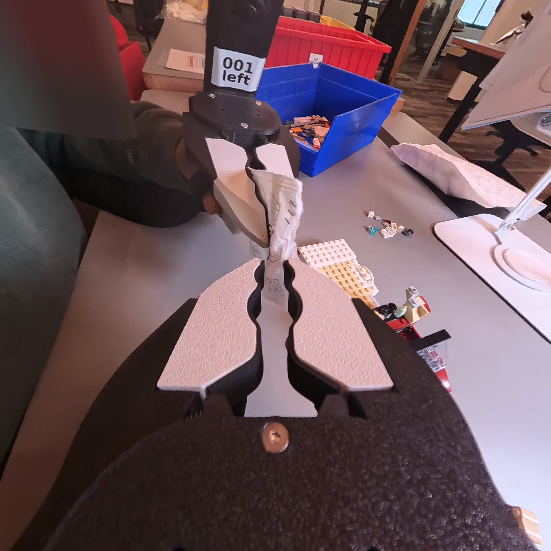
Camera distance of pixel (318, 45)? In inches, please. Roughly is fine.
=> 26 in
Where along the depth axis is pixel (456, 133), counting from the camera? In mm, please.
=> 3076 mm
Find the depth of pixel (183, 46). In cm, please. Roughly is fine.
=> 76 cm
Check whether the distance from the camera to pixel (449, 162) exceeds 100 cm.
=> No
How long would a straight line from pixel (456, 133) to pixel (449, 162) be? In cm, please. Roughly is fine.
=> 379 cm
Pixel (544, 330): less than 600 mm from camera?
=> Yes
